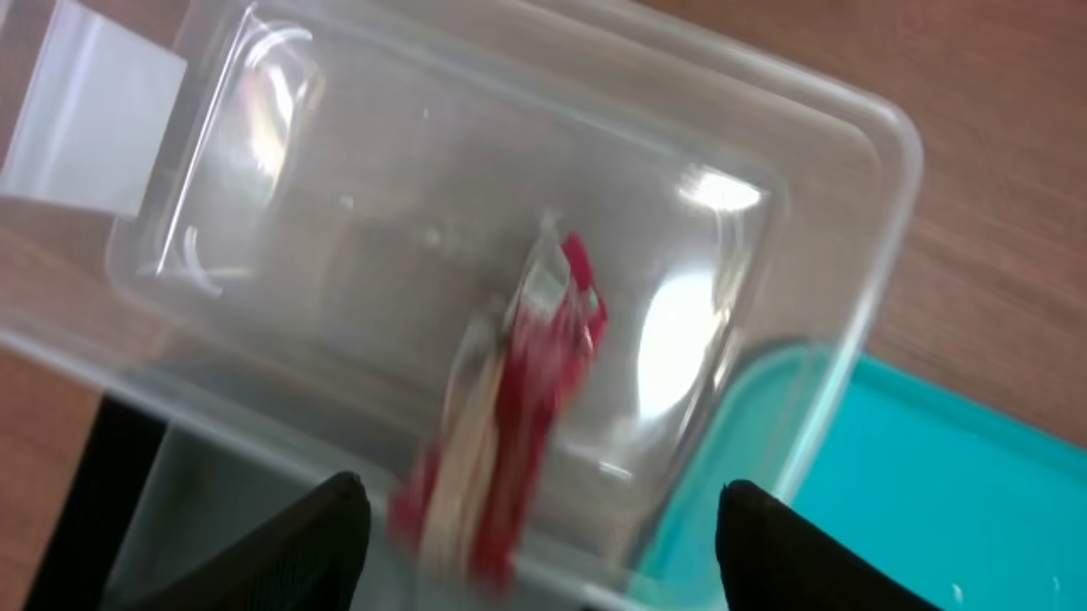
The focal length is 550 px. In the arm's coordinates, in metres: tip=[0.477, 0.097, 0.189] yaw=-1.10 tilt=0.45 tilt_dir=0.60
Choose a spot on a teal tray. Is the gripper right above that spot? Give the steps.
Teal tray: pixel (945, 489)
Spot straight below the gripper: (566, 369)
Offset right in the image ~ 0.189 m
Offset up in the image ~ -0.056 m
Image right, in the arm's axes = (cos(yaw), sin(yaw)) = (cos(-1.10), sin(-1.10)) = (0.454, -0.891)
Image up, in the arm's axes = (-sin(yaw), cos(yaw)) = (0.891, 0.454)
Move = offset right * image right + offset up * image up = 0.189 * (0.454, -0.891) + (-0.056) * (0.891, 0.454) = (0.036, -0.194) m
Target = tip + move = (0.477, 0.097) + (0.036, -0.194) = (0.513, -0.097) m
Distance to move = sqrt(0.036**2 + (-0.194)**2) = 0.197 m
Lined up (within 0.02 m)? 0.197 >= 0.02, so no
